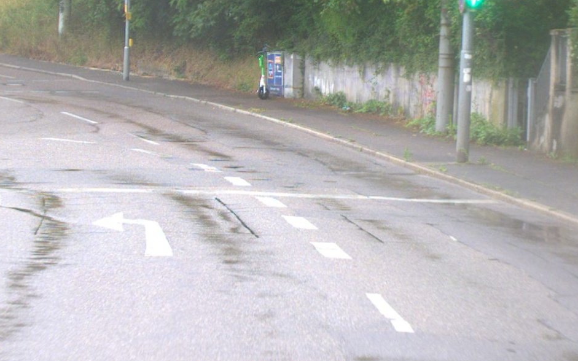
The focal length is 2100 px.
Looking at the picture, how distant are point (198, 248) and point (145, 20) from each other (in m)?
37.8

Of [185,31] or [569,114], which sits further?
[185,31]

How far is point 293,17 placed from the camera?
169 feet

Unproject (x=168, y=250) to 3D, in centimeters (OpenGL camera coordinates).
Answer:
(-113, -65, -1985)

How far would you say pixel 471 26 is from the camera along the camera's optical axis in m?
39.3

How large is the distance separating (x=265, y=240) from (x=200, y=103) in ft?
101

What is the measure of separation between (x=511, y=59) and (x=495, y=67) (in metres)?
0.90

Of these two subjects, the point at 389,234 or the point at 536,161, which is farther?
the point at 536,161

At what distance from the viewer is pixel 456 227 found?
24.1m

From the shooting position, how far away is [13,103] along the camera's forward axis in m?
50.0

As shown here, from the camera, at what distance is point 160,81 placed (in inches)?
2384

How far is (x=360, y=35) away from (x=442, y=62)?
549 cm

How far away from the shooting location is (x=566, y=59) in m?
37.0

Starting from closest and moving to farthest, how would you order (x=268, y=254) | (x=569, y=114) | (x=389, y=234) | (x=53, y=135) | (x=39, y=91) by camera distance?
(x=268, y=254) → (x=389, y=234) → (x=569, y=114) → (x=53, y=135) → (x=39, y=91)

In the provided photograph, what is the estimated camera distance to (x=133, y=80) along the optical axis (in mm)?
59998

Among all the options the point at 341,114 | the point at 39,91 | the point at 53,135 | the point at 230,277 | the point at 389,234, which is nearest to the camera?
the point at 230,277

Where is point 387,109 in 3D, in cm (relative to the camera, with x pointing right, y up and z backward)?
(215, 154, -4604)

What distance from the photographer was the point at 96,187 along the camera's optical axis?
28.7 m

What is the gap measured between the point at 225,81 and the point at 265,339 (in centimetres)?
4411

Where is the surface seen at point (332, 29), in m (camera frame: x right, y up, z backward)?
(1.03, 3.52, -49.55)

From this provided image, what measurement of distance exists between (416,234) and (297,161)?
42.0 feet

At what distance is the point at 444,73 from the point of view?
137ft

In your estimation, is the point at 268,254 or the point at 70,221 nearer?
the point at 268,254
